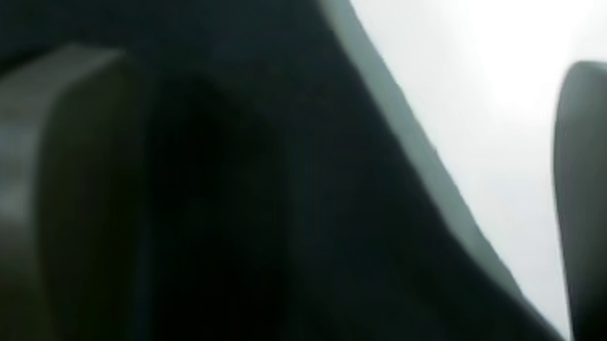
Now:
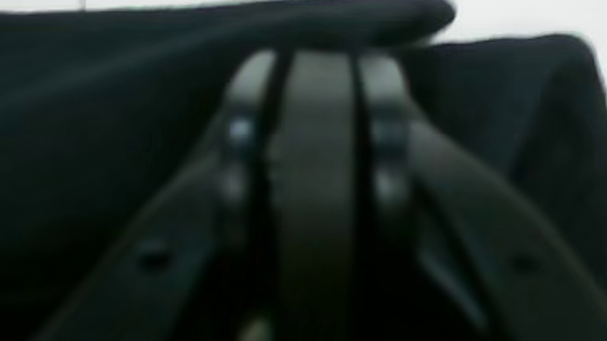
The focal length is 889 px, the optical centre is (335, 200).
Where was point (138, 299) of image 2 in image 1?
on the gripper
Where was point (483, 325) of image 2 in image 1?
on the gripper
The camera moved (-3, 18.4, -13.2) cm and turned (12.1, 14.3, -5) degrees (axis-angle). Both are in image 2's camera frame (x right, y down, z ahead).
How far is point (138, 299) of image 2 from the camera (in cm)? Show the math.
Same point in image 1: it moves with the camera, so can't triangulate
Estimated depth ≈ 8.1 cm
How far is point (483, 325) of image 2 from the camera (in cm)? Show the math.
Same point in image 1: it moves with the camera, so can't triangulate
Estimated depth ≈ 8.1 cm
